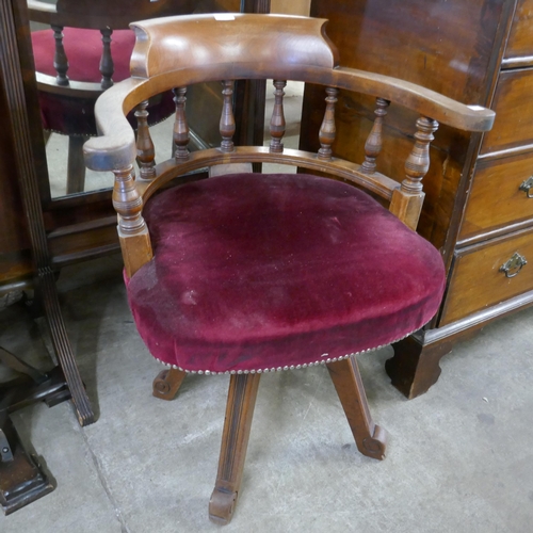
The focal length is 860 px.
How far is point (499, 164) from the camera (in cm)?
159.4
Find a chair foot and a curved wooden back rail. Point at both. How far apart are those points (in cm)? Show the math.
Chair foot: at (233, 446), depth ≈ 149.8 cm
Curved wooden back rail: at (254, 59), depth ≈ 153.0 cm
Offset across the image ≈ 68.3 cm
Depth offset = 153.0 - 149.8 = 3.2 cm
Total distance = √(offset across the image² + depth offset²) = √(68.3² + 3.2²) = 68.4 cm
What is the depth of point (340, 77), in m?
1.522
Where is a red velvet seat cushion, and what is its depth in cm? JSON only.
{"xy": [278, 274], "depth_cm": 132.0}
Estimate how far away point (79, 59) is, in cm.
165.6
